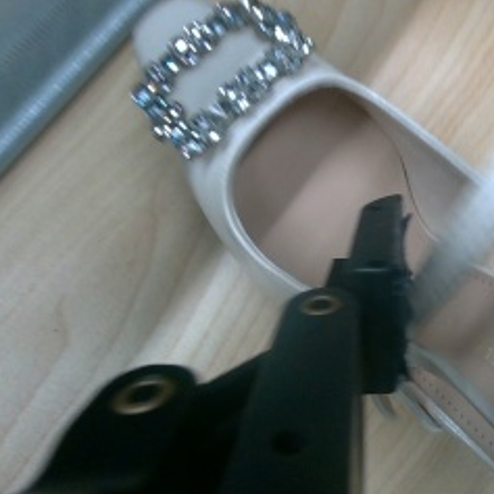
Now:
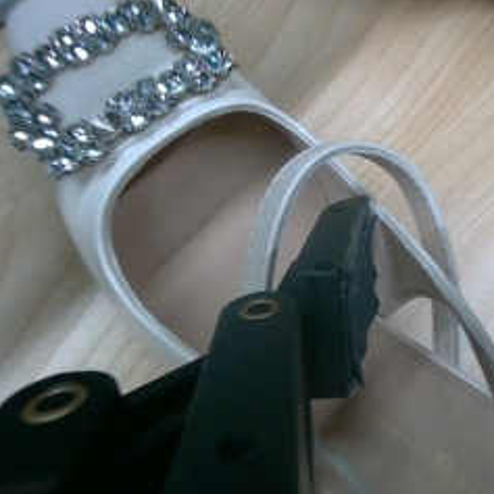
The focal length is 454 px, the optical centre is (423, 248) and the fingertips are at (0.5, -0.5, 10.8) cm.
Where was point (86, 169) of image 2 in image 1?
[210, 149]
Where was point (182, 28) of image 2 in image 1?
[266, 21]
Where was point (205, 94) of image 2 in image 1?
[292, 75]
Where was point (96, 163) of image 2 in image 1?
[217, 143]
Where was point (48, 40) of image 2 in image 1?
[167, 48]
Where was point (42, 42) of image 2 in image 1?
[163, 51]
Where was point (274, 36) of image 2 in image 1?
[338, 15]
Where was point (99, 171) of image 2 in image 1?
[219, 150]
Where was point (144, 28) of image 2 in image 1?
[237, 26]
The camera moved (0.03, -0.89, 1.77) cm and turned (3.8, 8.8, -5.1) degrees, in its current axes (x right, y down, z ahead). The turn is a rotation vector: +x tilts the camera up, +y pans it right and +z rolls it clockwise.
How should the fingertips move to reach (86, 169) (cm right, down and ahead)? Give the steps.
In image 1: (210, 149)
Lens distortion: small
With the camera's turn undone = (210, 149) rotated by (-3.8, -8.8, 5.1) degrees = (131, 150)
Shift in x = 131 − 86 = 45 px
Pixels from centre = 131 − 423 = -292 px
Depth = (focal length × move right − pixels from centre × move ahead) / shift = (454 × 0.03 − (-292) × 1.77) / 45 = (13.62 − (-516.84)) / 45 = 530.46 / 45 = 11.8 cm
Right of the camera = (x − centre x) × depth / focal length = (86 − 423) × 11.8 / 454 = -8.8 cm
Down from the camera = (y − centre y) × depth / focal length = (169 − 248) × 11.8 / 454 = -2.1 cm
From the fingertips = (right, down, depth) − fingertips = (-8.8, -2.1, 11.8) − (0.5, -0.5, 10.8) = (-9.3, -1.6, 1.0) cm
Is that point where the fingertips would close? no
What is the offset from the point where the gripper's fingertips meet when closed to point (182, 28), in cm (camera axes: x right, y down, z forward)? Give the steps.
In image 1: (266, 21)
Lens distortion: small
With the camera's turn undone = (266, 21) rotated by (-3.8, -8.8, 5.1) degrees = (211, 28)
Shift in x = 211 − 182 = 29 px
Pixels from centre = 211 − 423 = -212 px
Depth = (focal length × move right − pixels from centre × move ahead) / shift = (454 × 0.03 − (-212) × 1.77) / 29 = (13.62 − (-375.24)) / 29 = 388.86 / 29 = 13.4 cm
Right of the camera = (x − centre x) × depth / focal length = (182 − 423) × 13.4 / 454 = -7.1 cm
Down from the camera = (y − centre y) × depth / focal length = (28 − 248) × 13.4 / 454 = -6.5 cm
From the fingertips = (right, down, depth) − fingertips = (-7.1, -6.5, 13.4) − (0.5, -0.5, 10.8) = (-7.6, -6.0, 2.6) cm
Is that point where the fingertips would close? no
